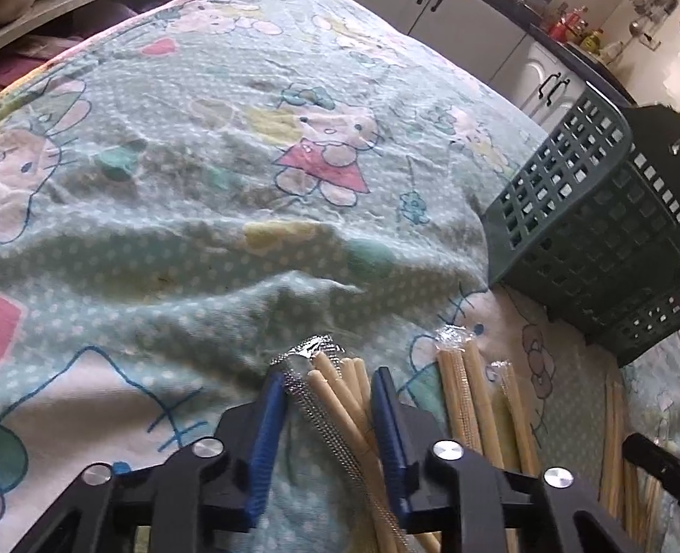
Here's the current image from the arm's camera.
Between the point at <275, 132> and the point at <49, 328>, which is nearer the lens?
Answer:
point at <49, 328>
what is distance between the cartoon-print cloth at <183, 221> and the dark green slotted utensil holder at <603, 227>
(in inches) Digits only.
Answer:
7.9
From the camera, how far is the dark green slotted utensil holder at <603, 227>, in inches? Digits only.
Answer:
6.3
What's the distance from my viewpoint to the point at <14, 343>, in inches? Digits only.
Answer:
3.1
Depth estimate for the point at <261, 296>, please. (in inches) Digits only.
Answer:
5.0
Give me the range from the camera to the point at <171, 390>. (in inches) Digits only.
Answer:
3.8
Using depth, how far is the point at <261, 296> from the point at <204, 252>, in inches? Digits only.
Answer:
1.1
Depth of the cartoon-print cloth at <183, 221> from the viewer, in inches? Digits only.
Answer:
5.1
